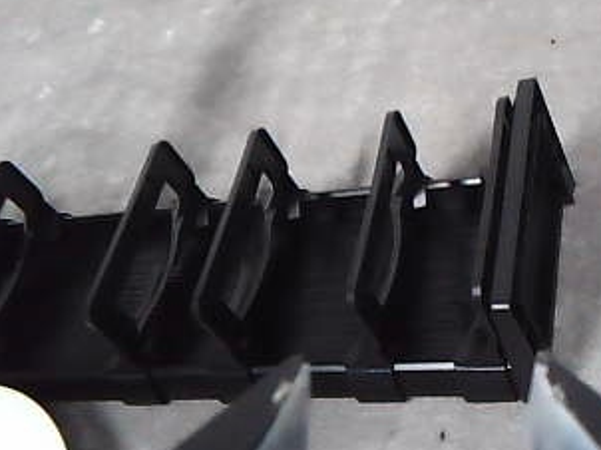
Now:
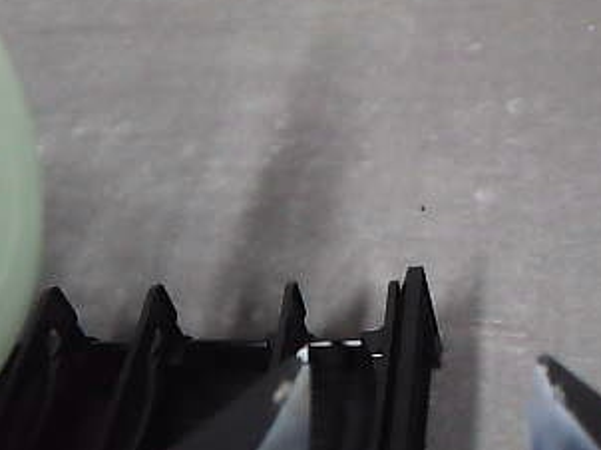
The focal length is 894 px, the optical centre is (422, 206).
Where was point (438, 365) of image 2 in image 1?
[571, 200]
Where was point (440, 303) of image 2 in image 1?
[571, 137]
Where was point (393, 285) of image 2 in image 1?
[502, 101]
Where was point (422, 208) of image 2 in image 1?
[552, 40]
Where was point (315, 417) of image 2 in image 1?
[436, 260]
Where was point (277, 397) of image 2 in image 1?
on the gripper
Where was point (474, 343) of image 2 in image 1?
out of view
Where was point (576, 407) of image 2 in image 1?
on the gripper
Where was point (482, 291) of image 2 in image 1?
out of view
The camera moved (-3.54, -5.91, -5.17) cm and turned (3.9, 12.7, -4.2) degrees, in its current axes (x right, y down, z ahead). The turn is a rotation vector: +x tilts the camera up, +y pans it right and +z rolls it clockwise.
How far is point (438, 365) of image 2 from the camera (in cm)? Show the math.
Same point in image 1: (571, 200)
Lens distortion: small
With the camera's turn undone = (571, 200) rotated by (-3.9, -12.7, 4.2) degrees = (369, 264)
Shift in y = 264 - 365 = -101 px
Pixels from centre = 264 - 206 = 58 px
Depth = (focal length * move down - pixels from centre * move ahead) / shift = (894 * (-5.91) - 58 * (-5.17)) / (-101) = (-5283.54 - (-299.86)) / (-101) = -4983.68 / (-101) = 49.3 cm
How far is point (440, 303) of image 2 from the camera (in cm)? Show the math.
Same point in image 1: (571, 137)
Lens distortion: small
With the camera's turn undone = (571, 137) rotated by (-3.9, -12.7, 4.2) degrees = (374, 202)
Shift in y = 202 - 303 = -101 px
Pixels from centre = 202 - 206 = -4 px
Depth = (focal length * move down - pixels from centre * move ahead) / shift = (894 * (-5.91) - (-4) * (-5.17)) / (-101) = (-5283.54 - 20.68) / (-101) = -5304.22 / (-101) = 52.5 cm
